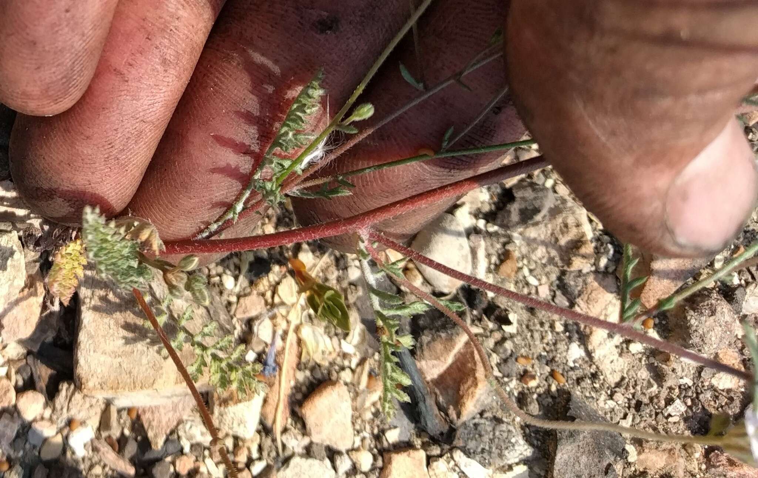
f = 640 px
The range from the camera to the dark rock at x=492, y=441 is 11 cm.
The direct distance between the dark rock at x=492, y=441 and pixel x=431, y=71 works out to 6 cm.
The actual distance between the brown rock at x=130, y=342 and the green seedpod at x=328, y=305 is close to 3 cm.
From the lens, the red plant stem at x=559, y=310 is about 8 cm away.
